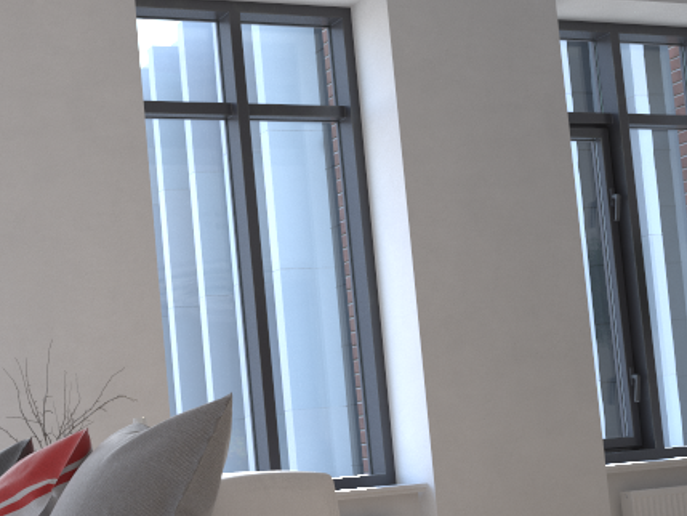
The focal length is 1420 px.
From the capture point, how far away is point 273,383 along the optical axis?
22.1 feet

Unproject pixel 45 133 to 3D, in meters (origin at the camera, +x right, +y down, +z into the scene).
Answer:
(-1.27, -0.53, 6.03)

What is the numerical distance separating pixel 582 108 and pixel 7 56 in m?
3.42

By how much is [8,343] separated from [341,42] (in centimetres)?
247

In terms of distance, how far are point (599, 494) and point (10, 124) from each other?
3384 millimetres

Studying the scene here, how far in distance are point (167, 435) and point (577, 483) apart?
5.12 metres

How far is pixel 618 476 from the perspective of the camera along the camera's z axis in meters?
7.37

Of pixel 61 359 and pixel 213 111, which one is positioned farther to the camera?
pixel 213 111

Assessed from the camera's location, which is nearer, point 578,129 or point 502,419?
point 502,419

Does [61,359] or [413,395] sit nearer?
[61,359]

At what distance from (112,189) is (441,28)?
195 cm

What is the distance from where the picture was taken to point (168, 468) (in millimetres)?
2174

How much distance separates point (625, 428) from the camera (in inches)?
309

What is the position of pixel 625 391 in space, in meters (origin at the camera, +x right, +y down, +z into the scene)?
(1.52, 0.73, 7.86)

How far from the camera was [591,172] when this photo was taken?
802 centimetres

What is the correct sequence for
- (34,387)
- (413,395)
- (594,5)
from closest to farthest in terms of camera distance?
(34,387), (413,395), (594,5)

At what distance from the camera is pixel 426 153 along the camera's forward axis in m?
6.96

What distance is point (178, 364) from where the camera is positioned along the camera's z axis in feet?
21.8

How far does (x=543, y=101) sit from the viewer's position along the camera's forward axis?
24.1ft

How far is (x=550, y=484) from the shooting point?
6976mm

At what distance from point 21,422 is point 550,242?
113 inches

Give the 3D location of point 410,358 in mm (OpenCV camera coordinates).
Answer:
(318, 481, 6835)

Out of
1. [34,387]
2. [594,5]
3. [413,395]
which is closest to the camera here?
[34,387]
